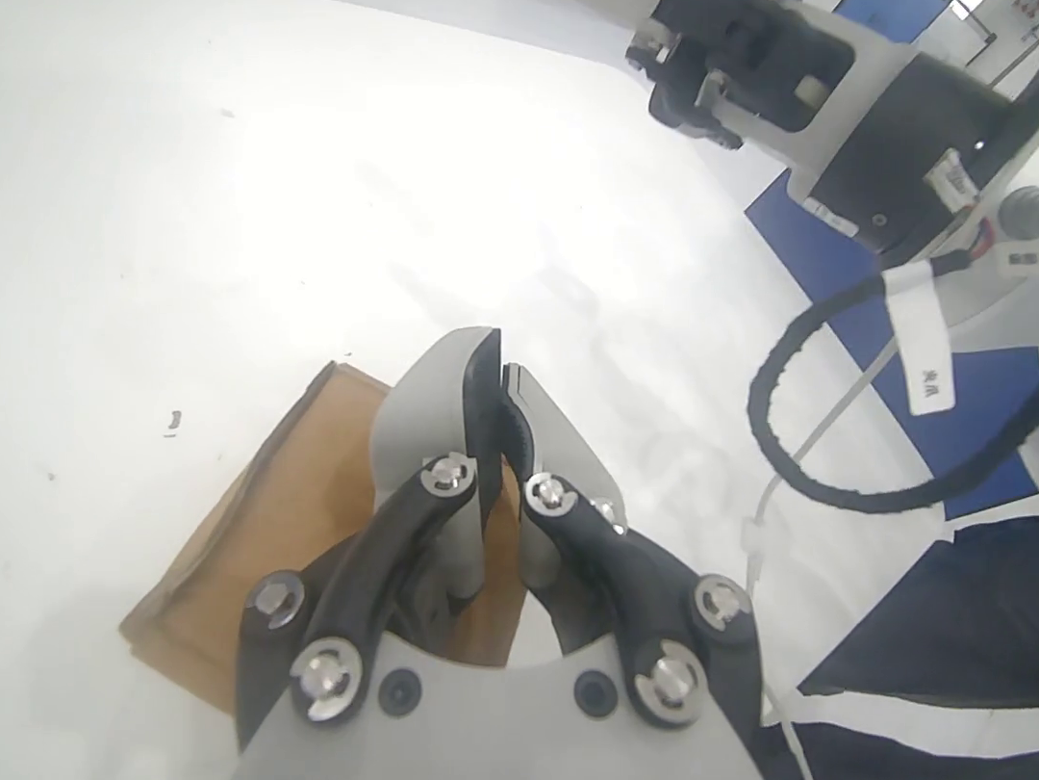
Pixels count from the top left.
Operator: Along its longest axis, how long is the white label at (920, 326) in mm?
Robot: ~37 millimeters
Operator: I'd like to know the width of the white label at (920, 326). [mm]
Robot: ~12 millimeters
